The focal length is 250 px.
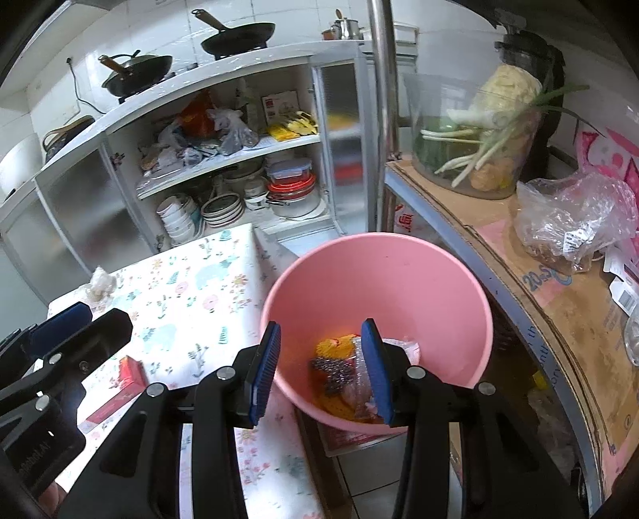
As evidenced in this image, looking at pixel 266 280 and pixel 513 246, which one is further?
pixel 266 280

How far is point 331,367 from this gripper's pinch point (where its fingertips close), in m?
0.248

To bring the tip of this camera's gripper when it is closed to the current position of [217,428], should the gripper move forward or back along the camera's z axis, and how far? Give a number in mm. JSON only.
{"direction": "back", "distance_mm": 77}

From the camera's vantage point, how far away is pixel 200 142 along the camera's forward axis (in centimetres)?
86.8

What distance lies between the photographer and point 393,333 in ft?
1.241

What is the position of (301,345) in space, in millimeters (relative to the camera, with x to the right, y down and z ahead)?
(-25, 107, 308)

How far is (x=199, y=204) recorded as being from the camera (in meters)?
1.136

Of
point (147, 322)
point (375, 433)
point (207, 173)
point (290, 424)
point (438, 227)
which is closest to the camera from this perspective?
point (375, 433)

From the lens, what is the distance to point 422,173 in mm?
326

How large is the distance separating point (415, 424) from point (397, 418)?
11 millimetres

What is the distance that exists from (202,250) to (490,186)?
415 mm

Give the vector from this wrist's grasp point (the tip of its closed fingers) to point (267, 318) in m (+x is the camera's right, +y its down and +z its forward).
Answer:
(-0.052, 0.017, 0.099)

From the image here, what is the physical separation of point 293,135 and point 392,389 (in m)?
0.958

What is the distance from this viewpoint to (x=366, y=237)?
0.969 ft

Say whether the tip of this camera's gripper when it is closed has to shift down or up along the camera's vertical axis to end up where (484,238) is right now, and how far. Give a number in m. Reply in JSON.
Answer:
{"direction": "up", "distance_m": 0.064}

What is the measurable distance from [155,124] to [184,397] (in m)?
1.418

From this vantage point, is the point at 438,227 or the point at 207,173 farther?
the point at 207,173

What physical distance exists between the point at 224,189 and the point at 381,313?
3.783ft

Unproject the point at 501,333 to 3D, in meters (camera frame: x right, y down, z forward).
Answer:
(0.449, 0.176, 0.473)

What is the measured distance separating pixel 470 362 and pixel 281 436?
0.585 ft

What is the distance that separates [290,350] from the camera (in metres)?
0.262

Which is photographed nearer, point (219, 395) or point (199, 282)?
point (219, 395)

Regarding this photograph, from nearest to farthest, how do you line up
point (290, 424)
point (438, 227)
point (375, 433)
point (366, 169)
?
1. point (375, 433)
2. point (290, 424)
3. point (438, 227)
4. point (366, 169)

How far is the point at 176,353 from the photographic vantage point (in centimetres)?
22.1

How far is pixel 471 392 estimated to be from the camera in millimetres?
66

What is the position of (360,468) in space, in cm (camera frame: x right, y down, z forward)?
(9.6, 50.2, 43.7)

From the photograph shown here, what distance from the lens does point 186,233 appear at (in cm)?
98.4
